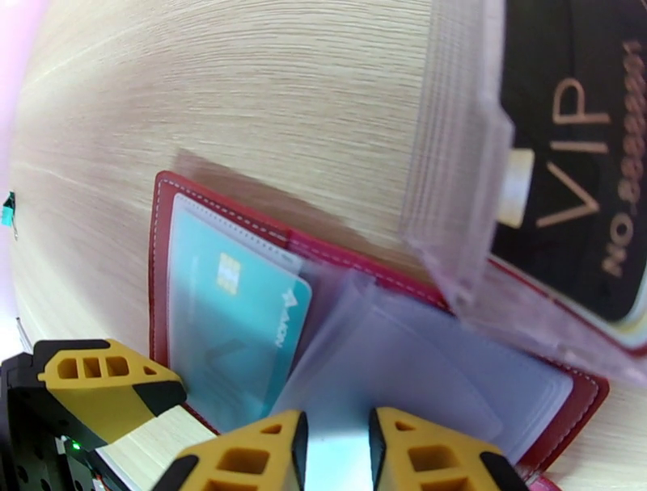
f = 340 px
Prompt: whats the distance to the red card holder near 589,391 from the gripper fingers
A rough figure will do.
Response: 7 centimeters

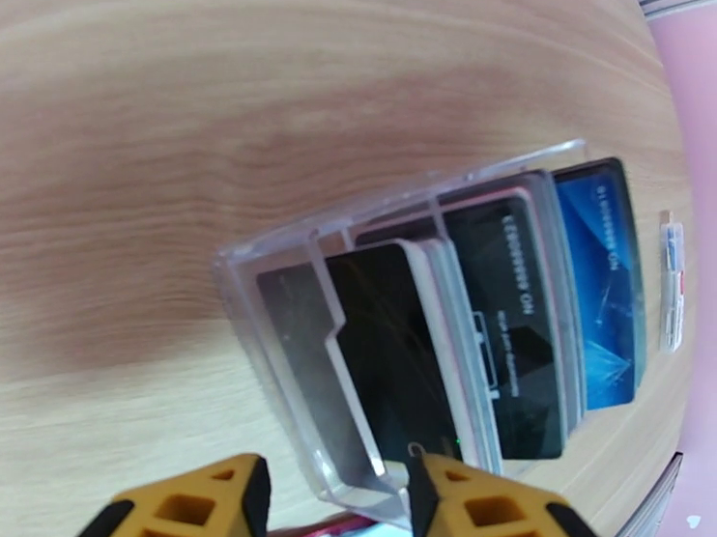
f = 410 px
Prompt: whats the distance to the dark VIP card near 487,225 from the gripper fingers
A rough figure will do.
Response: 7 centimeters

